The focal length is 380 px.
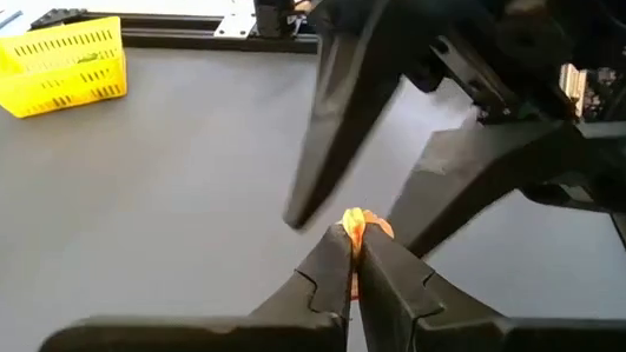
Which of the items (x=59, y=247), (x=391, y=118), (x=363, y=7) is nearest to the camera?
(x=363, y=7)

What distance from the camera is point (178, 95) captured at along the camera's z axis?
0.491m

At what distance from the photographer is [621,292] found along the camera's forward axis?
0.946 feet

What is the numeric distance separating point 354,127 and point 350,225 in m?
0.027

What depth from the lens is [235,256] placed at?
0.325 m

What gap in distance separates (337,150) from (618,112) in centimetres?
62.6

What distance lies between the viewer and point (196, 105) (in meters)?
0.475

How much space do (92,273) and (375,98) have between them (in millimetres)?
311

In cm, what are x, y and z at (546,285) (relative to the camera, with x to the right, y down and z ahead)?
(18.4, 8.6, 29.5)

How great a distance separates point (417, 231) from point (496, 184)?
0.093 feet

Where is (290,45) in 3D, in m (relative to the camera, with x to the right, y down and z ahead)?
(-0.032, -0.185, 0.541)

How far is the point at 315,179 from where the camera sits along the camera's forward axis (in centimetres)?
10.8

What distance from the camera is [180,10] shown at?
63.1cm

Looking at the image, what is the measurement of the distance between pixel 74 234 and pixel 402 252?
0.356 meters

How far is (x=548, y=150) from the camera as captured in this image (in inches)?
4.42

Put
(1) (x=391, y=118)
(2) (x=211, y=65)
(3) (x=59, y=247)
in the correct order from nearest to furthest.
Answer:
1. (3) (x=59, y=247)
2. (1) (x=391, y=118)
3. (2) (x=211, y=65)

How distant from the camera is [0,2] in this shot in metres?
2.987

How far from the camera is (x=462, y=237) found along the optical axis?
32.9 cm

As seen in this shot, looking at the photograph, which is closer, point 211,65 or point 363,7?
point 363,7

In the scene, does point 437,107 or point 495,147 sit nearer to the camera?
point 495,147

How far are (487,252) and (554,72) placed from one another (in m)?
0.230

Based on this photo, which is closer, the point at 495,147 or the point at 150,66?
the point at 495,147

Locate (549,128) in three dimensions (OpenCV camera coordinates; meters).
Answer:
(0.070, -0.014, 0.111)
